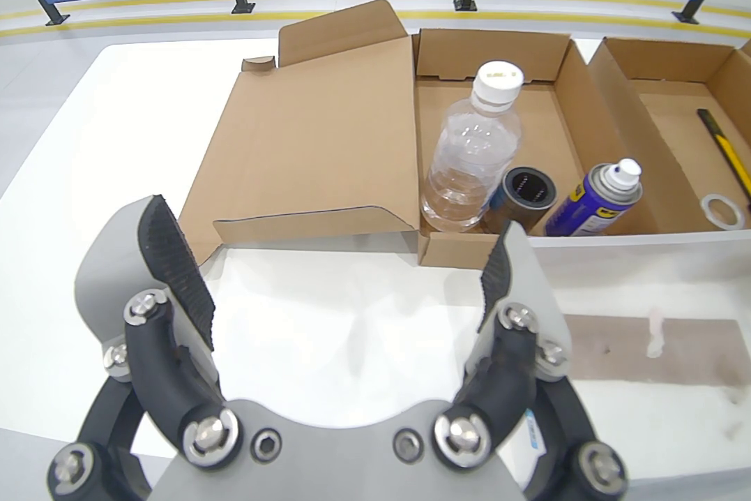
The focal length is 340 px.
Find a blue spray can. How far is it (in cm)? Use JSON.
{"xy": [595, 199], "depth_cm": 28.0}
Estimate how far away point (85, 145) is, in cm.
46.4
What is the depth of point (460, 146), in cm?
26.6
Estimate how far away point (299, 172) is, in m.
0.377
